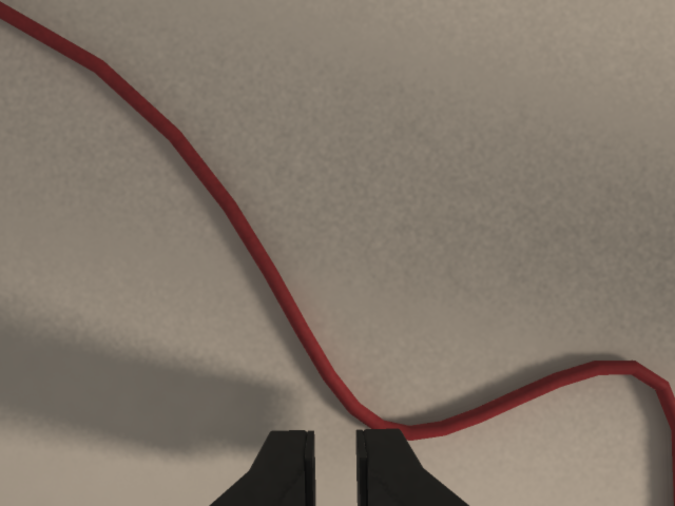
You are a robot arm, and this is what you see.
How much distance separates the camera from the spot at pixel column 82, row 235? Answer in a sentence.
The spot at pixel column 82, row 235 sits 144 millimetres from the camera.
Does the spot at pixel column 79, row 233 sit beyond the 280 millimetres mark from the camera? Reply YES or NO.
NO.
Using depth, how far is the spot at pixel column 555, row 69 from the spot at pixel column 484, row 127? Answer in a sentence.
The straight-line distance between the spot at pixel column 555, row 69 and the spot at pixel column 484, row 127 is 23 millimetres.
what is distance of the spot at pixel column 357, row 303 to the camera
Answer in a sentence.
From the viewpoint of this photo, the spot at pixel column 357, row 303 is 147 millimetres away.
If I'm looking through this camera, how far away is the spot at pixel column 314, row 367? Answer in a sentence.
In camera coordinates, the spot at pixel column 314, row 367 has a depth of 148 millimetres.
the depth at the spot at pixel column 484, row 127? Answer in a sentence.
The spot at pixel column 484, row 127 lies at roughly 145 millimetres from the camera.
